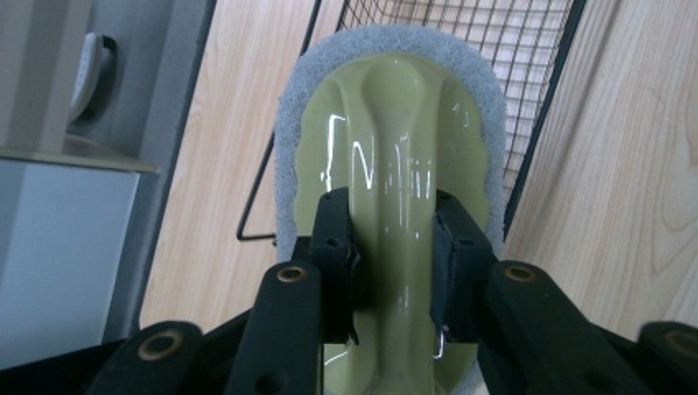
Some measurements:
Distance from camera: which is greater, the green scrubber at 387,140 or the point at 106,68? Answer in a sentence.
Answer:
The point at 106,68 sits farther back.
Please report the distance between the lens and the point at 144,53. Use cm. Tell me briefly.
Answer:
About 145.7 cm from the camera.
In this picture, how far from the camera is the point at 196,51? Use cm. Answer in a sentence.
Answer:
I'd say 130.3 cm.
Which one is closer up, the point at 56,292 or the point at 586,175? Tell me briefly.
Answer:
The point at 586,175, I think.
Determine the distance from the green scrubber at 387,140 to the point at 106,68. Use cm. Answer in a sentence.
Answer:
I get 194.7 cm.
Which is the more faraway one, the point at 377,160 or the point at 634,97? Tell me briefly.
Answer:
Probably the point at 634,97.
